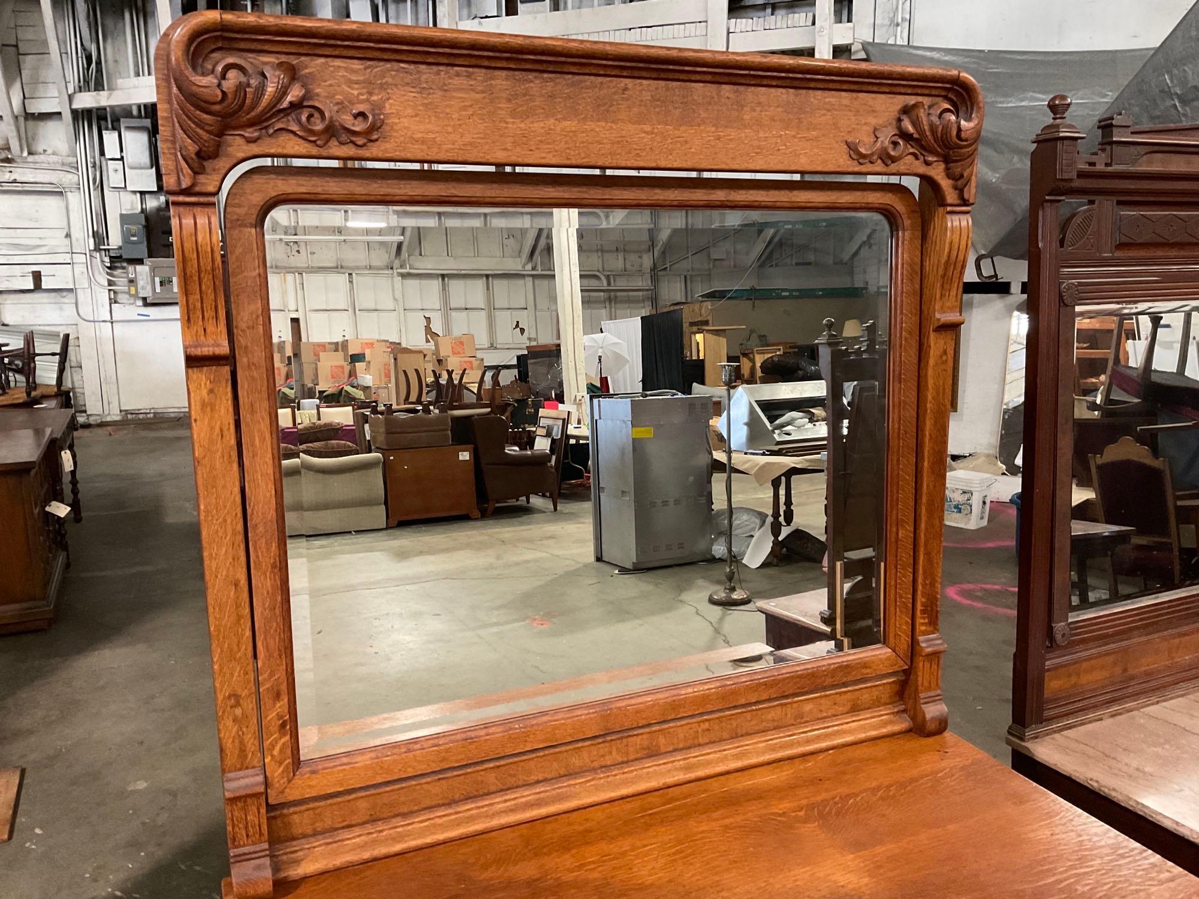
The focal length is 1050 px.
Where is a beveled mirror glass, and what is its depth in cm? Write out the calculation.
Position in the image: (562, 483)
Edge pixels: (289, 516), (883, 382)
Span in the image = √((883 − 289)² + (516 − 382)²) = 609 px
True span ≈ 72.0 cm
Distance = focal length × true span / span in the image = 1050 × 72.0 / 609 = 124.1 cm
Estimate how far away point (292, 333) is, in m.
1.05
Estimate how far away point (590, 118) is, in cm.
104.0
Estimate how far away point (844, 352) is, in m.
1.27
